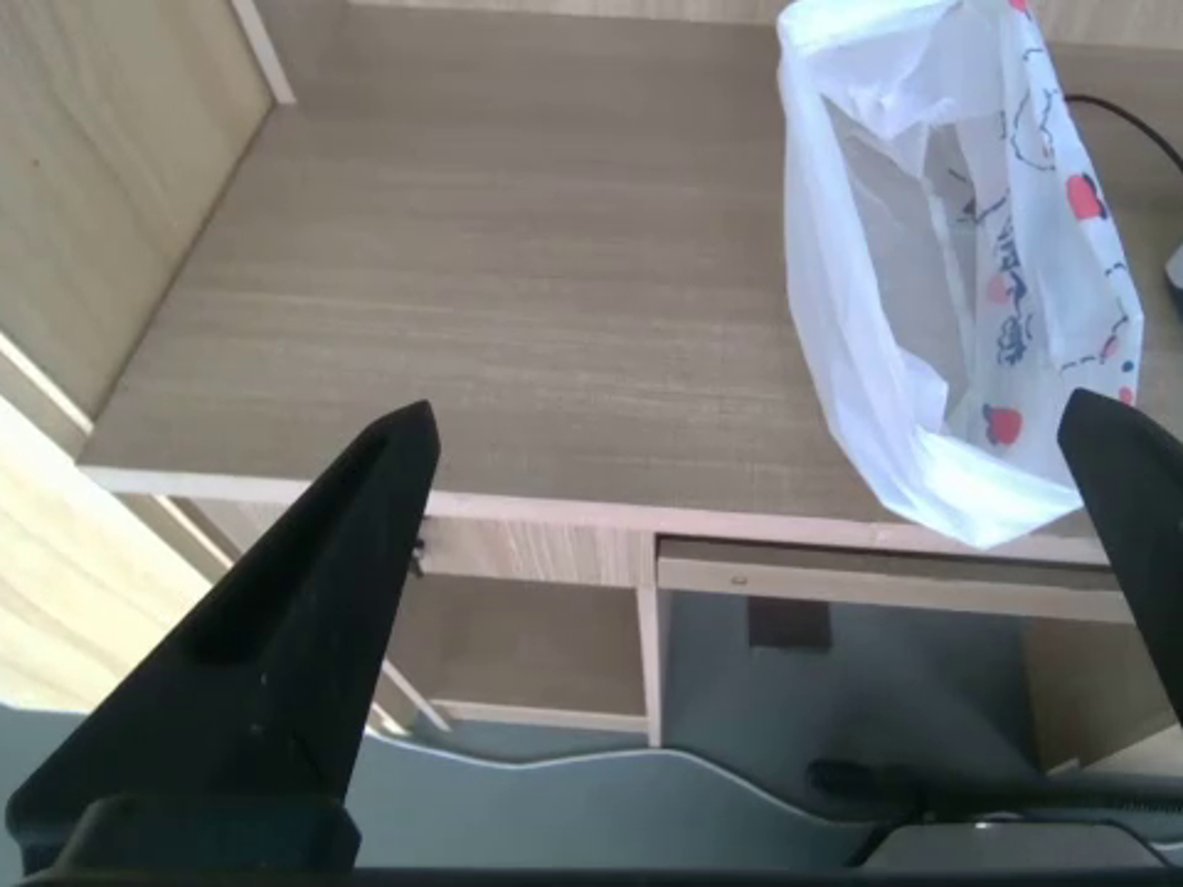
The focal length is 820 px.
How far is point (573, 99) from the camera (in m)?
0.622
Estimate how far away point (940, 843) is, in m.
0.965
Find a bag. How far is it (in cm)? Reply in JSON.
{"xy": [964, 272], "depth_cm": 52.6}
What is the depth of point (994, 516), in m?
0.377
